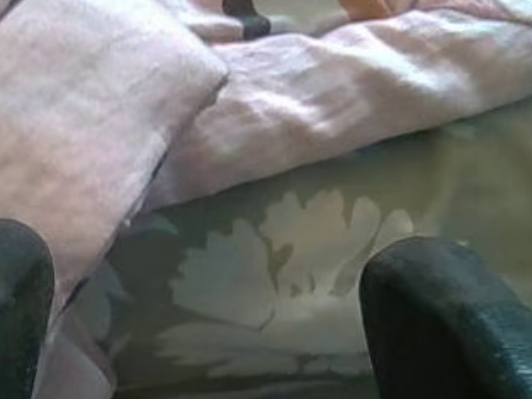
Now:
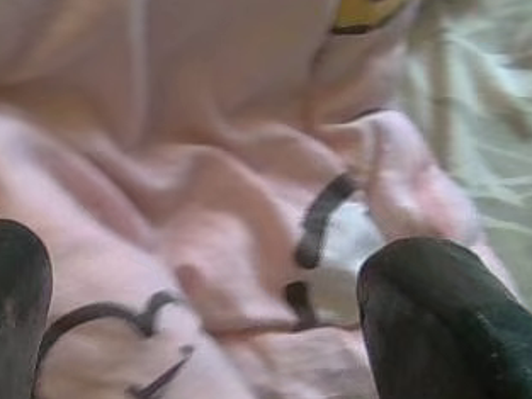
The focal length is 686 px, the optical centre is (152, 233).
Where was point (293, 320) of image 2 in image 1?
[239, 27]
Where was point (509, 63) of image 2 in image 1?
out of view
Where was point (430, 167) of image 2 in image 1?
out of view
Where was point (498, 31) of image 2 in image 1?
out of view
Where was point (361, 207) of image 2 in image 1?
out of view
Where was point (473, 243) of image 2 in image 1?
out of view
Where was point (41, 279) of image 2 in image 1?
on the gripper
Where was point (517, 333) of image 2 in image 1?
on the gripper
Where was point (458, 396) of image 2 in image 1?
on the gripper
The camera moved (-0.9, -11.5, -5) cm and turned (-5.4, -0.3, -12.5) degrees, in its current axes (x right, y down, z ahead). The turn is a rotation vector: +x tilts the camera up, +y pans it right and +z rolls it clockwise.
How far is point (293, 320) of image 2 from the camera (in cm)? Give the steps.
In image 1: (239, 27)
Lens distortion: small
Without the rotation = (239, 27) rotated by (5.4, 0.3, 12.5) degrees = (297, -20)
Disparity in y = -20 - 320 = -340 px
Pixels from centre = -20 - 233 = -253 px
Depth = (focal length * move down - pixels from centre * move ahead) / disparity = (686 * (-11.5) - (-253) * (-5)) / (-340) = (-7889 - 1265) / (-340) = -9154 / (-340) = 26.9 cm
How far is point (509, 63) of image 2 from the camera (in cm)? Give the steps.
In image 1: out of view, so can't triangulate
Depth by eye ≈ 33.5 cm
